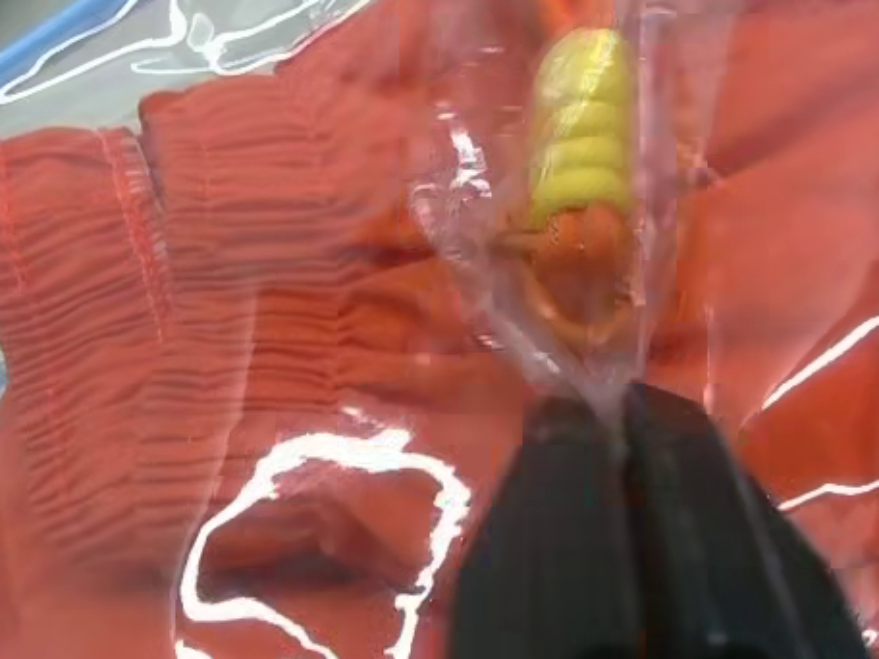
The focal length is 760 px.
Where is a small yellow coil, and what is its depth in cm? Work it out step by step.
Pixel: (585, 81)
Endpoints: (534, 129), (631, 129)
Span in the image = 631 - 534 = 97 px
Physical span ~ 1.4 cm
Depth = focal length * physical span / span in the image = 760 * 1.4 / 97 = 11.0 cm
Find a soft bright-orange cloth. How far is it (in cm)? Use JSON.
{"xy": [211, 289], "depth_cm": 12.1}
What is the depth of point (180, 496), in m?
0.10
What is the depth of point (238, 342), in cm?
11.5
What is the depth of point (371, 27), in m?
0.14
